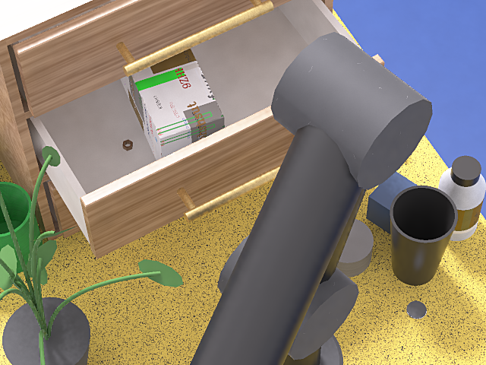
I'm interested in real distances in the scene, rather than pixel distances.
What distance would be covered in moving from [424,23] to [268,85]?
130.2 centimetres

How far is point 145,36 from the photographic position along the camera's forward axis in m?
1.226

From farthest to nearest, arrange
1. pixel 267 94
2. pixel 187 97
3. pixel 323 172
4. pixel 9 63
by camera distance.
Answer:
pixel 267 94 > pixel 187 97 > pixel 9 63 > pixel 323 172

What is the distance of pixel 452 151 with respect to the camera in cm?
245.1

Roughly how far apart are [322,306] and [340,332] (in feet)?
0.770

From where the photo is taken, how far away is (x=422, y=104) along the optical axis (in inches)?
39.61

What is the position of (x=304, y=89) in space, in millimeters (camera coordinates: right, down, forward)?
(47, -71, 1010)

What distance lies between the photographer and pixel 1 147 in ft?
4.674

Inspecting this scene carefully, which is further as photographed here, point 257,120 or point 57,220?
point 57,220

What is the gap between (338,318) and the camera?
1.183 meters

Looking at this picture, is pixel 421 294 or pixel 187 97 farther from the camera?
pixel 421 294

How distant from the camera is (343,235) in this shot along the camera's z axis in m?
1.101

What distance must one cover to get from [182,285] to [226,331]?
1.328 feet

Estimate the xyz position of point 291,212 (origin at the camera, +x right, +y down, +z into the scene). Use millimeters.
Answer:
(37, 23, 997)

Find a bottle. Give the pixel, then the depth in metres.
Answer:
(465, 194), 1.350 metres

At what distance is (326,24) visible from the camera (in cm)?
134.1

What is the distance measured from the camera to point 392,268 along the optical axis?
4.588 ft

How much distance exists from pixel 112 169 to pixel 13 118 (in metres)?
0.129
